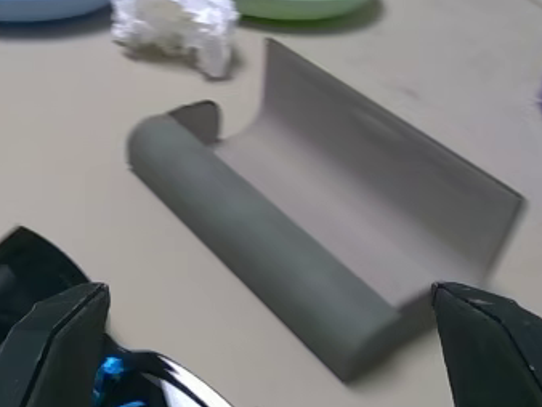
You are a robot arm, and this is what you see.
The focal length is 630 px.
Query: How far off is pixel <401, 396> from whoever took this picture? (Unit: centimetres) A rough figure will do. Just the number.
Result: 22
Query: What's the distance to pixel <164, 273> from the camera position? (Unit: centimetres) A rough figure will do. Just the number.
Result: 25
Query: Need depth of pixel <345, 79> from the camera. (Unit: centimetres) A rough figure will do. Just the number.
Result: 42
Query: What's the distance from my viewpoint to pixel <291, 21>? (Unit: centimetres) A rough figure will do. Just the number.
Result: 49
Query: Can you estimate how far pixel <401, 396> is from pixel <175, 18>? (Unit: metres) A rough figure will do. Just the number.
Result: 0.26
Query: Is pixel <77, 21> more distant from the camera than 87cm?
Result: No.
